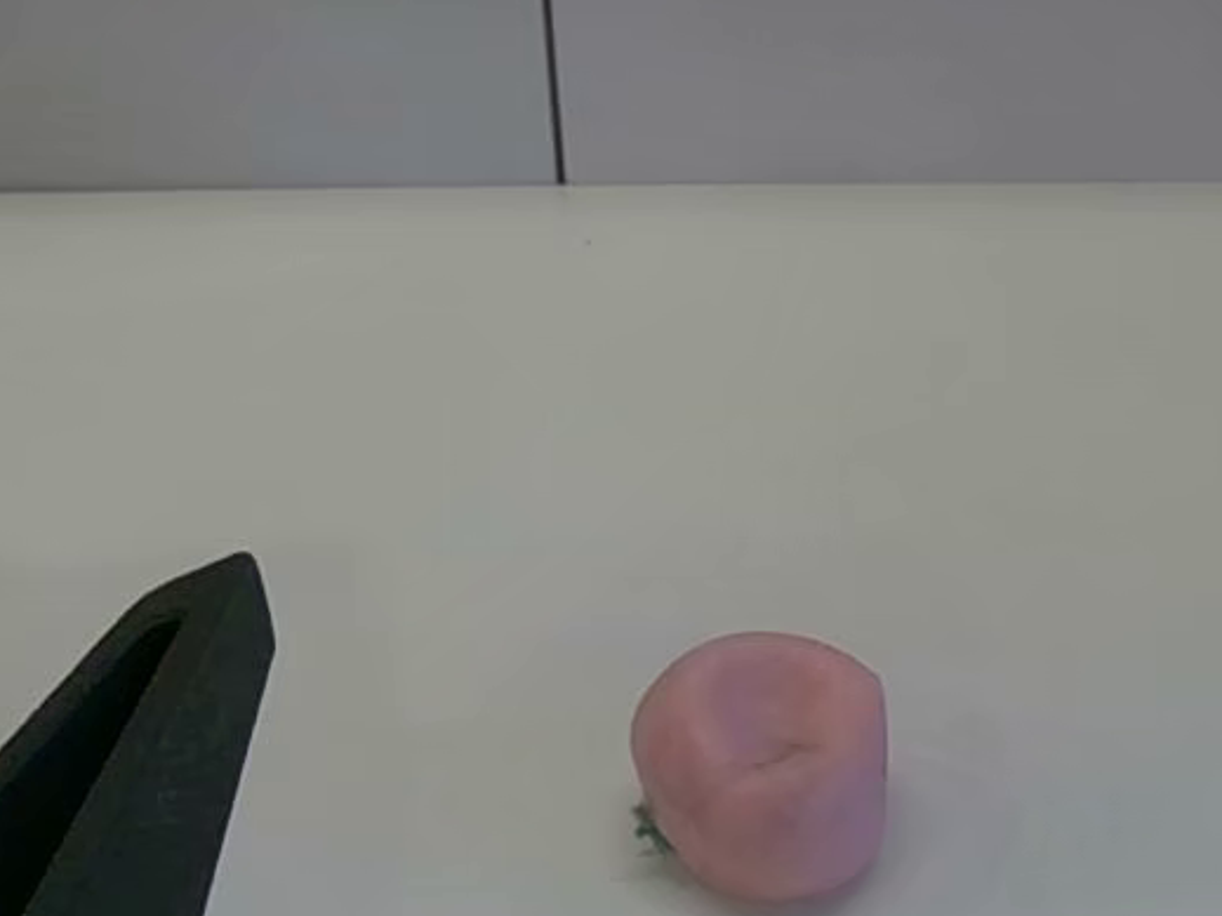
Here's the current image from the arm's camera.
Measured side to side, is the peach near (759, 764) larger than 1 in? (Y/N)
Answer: Y.
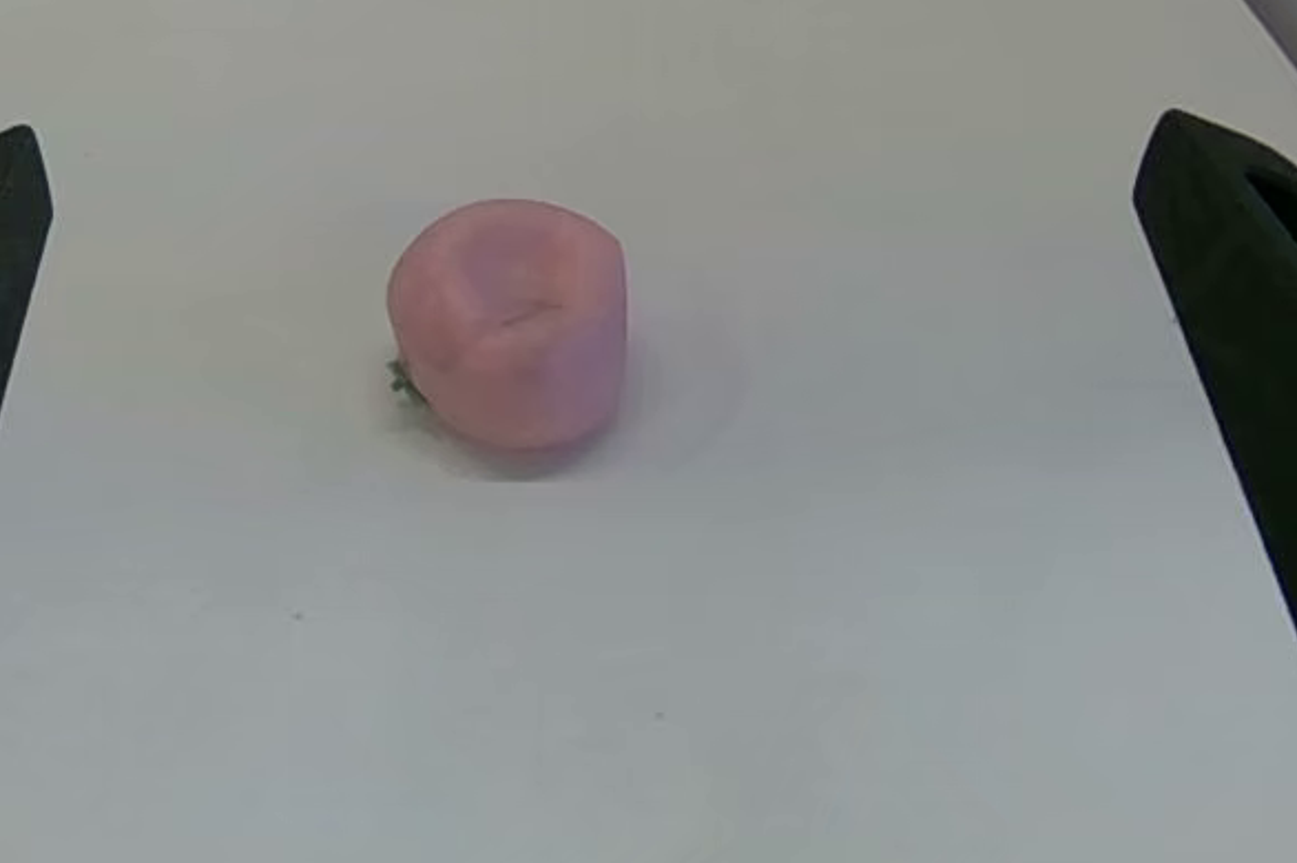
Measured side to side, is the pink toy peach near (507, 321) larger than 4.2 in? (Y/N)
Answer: N.
